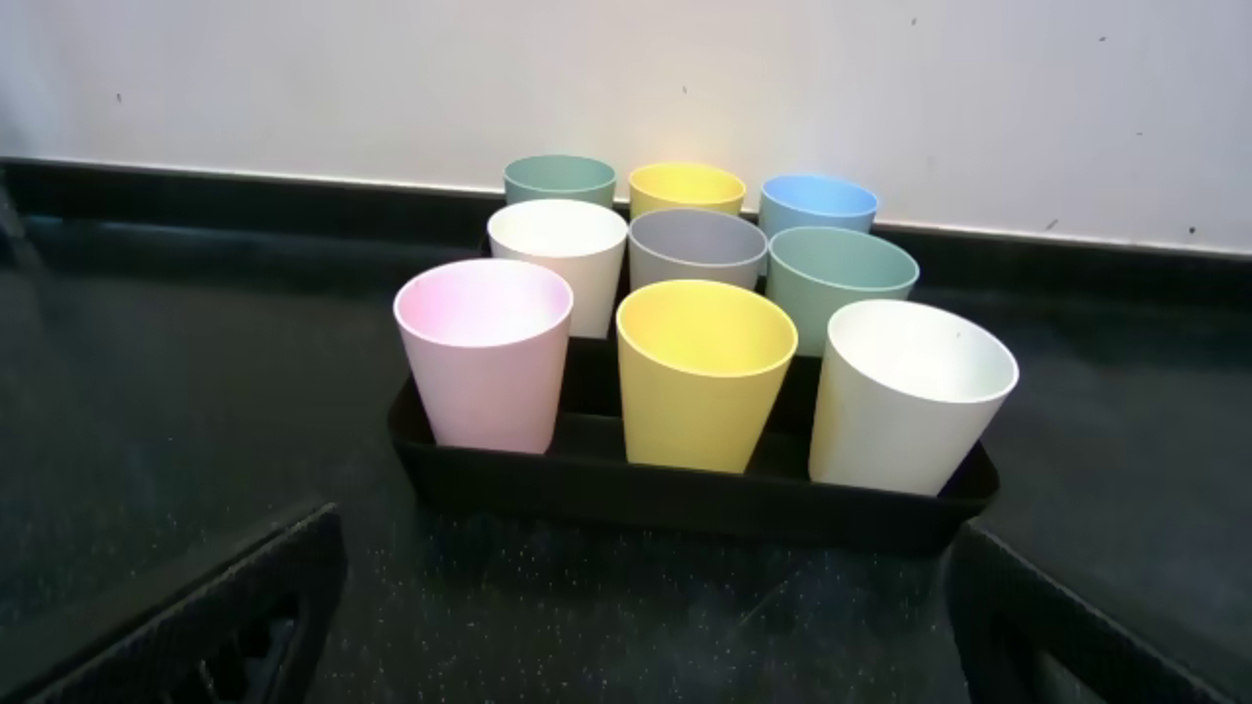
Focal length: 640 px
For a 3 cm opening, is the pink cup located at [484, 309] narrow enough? Nope
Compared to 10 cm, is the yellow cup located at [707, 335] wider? Nope
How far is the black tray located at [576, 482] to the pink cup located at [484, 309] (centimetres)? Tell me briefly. Around 9 cm, point to point.
